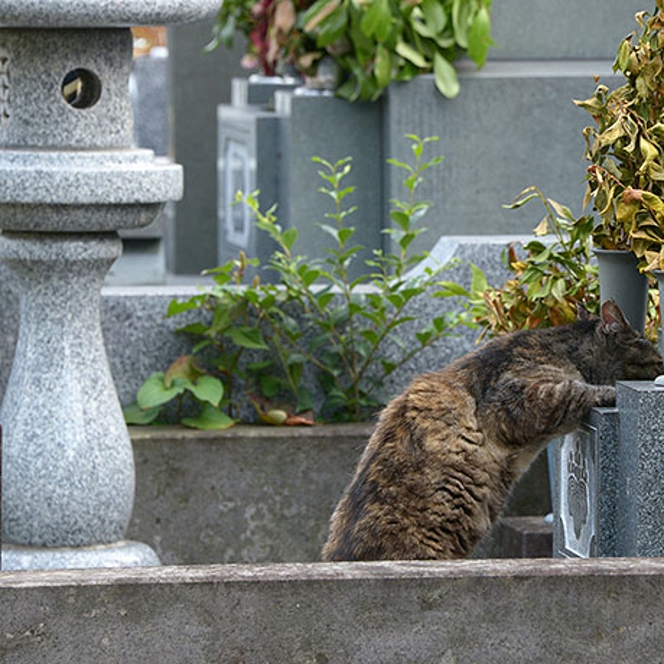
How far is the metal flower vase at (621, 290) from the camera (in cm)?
887.5
